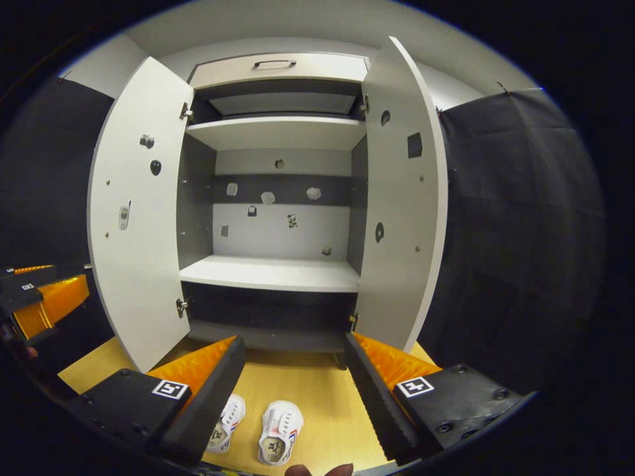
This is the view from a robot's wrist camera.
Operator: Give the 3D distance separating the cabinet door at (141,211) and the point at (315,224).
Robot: 22.2 inches
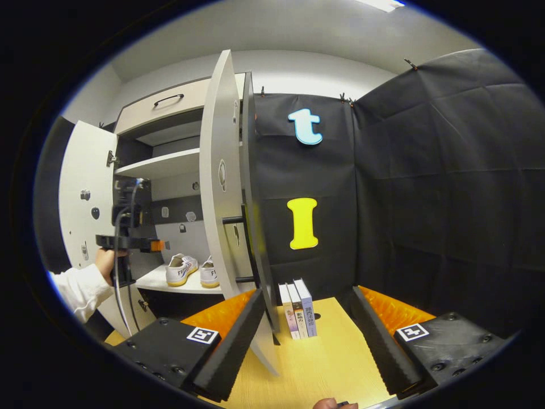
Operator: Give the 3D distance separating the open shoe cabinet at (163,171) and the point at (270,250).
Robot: 29.5 inches
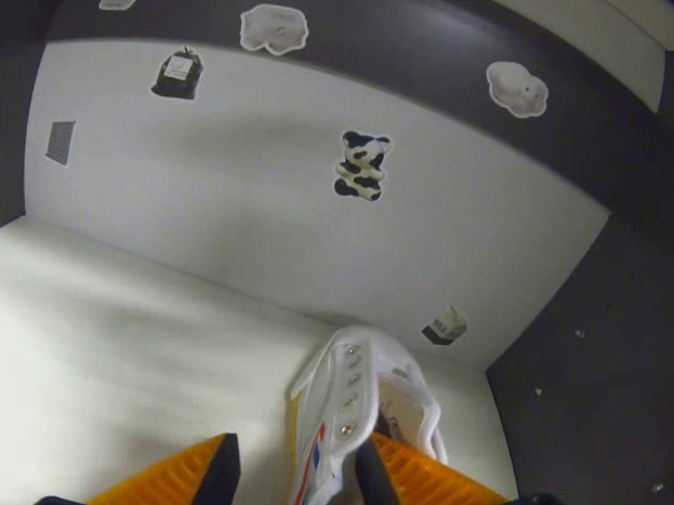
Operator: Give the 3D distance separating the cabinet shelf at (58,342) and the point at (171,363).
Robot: 3.2 inches
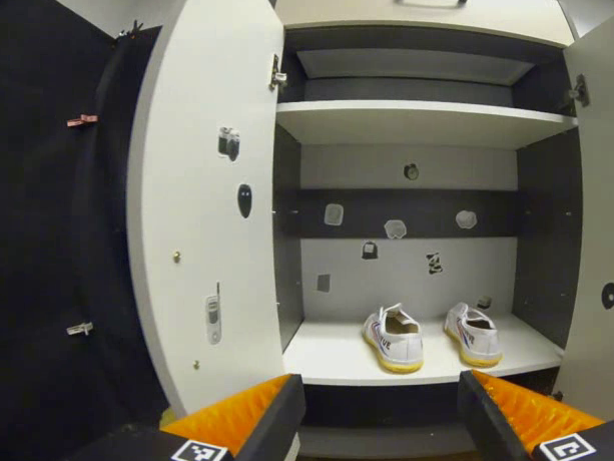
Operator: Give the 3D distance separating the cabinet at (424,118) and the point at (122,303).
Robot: 39.9 inches
